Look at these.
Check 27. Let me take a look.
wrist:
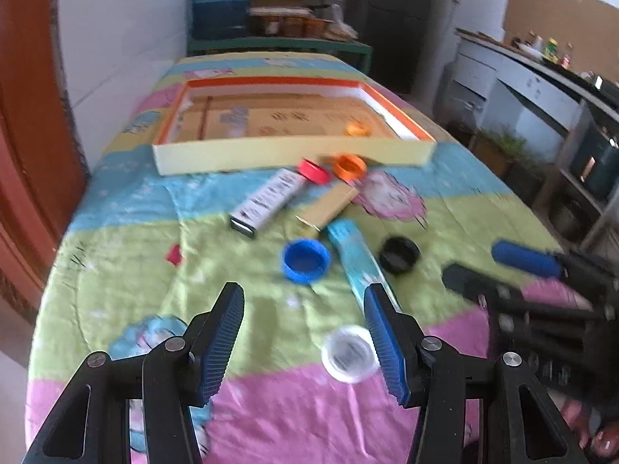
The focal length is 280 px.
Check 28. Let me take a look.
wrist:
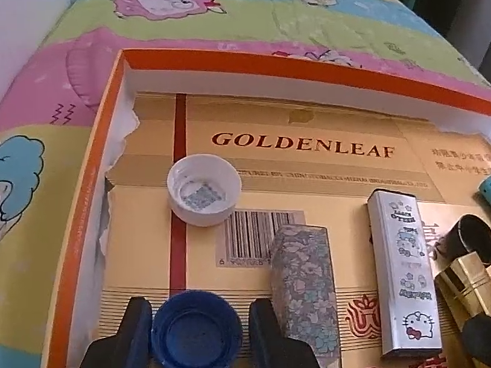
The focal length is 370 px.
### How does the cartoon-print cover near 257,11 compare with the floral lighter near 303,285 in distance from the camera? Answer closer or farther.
Farther

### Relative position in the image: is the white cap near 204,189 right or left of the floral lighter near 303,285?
Left

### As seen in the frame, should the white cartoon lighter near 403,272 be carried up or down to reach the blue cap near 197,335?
Down

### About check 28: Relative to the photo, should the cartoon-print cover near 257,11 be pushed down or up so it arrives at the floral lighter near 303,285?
Down

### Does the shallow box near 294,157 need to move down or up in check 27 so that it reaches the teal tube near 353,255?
Down

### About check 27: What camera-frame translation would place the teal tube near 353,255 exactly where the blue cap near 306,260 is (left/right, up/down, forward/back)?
Left: 0.032 meters, down: 0.004 meters, forward: 0.003 meters

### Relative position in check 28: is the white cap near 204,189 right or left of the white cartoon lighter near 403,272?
Left

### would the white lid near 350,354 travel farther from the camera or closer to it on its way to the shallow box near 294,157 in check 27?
Farther

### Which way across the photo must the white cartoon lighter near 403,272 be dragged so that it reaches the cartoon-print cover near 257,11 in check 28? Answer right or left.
Left

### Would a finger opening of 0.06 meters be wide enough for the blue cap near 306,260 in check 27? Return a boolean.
True

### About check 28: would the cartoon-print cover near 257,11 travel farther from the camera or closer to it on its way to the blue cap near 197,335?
Closer

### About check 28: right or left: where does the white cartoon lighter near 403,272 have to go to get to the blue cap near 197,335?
Left

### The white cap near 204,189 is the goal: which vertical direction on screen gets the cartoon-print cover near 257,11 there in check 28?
Down

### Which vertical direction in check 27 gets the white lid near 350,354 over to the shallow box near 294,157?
Up

